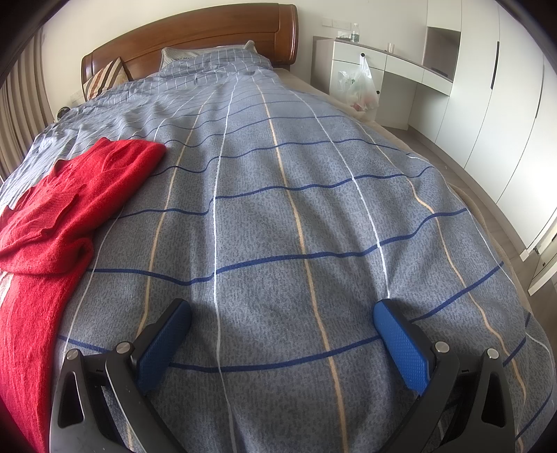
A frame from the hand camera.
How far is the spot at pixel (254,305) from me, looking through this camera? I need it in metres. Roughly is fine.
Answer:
0.09m
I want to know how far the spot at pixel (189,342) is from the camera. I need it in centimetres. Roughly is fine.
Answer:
8cm
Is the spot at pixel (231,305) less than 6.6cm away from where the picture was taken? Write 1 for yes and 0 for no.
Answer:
0
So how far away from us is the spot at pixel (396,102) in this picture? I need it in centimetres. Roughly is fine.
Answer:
160cm
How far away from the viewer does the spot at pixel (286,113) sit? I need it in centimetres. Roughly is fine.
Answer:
20cm
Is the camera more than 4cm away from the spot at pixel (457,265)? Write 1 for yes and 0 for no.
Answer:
1
